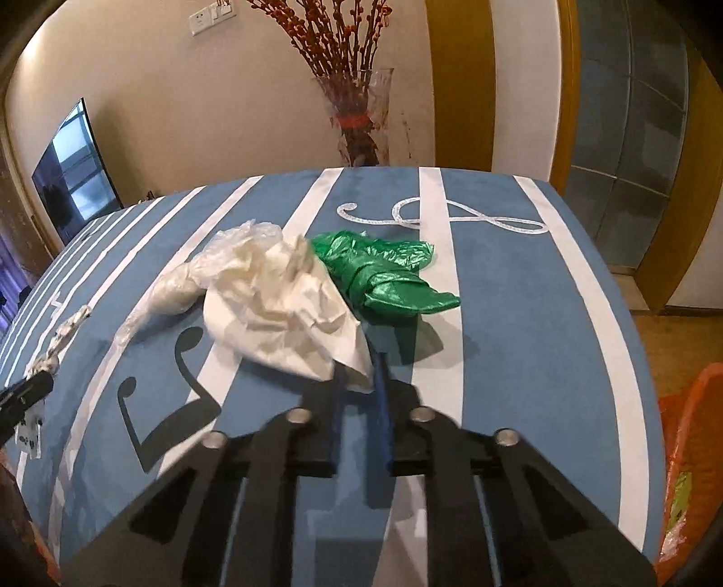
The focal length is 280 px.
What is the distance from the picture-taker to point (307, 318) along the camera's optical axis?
4.58 inches

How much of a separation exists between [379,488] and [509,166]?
83.2cm

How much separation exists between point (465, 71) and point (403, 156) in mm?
314

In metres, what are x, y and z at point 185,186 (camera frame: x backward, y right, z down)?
(-0.896, -0.700, -0.435)

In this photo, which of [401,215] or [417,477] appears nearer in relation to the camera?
[417,477]

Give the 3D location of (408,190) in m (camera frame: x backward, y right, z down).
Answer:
(-0.292, 0.054, -0.116)

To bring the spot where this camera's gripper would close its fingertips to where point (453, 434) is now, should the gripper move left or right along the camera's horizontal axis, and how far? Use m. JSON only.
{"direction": "right", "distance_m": 0.025}

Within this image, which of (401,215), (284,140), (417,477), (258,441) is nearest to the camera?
(258,441)

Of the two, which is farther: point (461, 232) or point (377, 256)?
point (461, 232)

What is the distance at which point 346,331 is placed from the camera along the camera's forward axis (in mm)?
116

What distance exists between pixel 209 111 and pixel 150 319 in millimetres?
833

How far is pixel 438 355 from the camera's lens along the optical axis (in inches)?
5.94

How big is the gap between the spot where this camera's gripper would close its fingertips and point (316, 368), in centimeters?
2.2

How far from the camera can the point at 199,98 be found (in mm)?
624

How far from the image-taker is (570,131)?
1.625 ft

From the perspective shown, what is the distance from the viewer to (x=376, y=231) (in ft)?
0.792

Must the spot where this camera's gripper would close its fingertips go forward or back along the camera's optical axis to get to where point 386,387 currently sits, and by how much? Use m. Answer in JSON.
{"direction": "back", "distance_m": 0.035}

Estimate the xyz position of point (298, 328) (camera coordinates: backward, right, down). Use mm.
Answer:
(-120, -27, 15)

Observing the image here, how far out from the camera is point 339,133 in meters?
0.420

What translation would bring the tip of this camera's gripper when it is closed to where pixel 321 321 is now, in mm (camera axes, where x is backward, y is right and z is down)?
(15, -17, -25)

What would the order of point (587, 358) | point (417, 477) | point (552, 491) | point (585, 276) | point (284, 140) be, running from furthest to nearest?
1. point (284, 140)
2. point (585, 276)
3. point (587, 358)
4. point (417, 477)
5. point (552, 491)

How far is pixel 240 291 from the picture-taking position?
12.2 cm

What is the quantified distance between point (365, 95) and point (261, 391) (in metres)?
0.433

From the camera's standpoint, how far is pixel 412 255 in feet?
0.659

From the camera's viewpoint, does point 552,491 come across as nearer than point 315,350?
Yes

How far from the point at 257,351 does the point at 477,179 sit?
0.318 metres

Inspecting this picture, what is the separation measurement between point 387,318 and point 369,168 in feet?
0.847
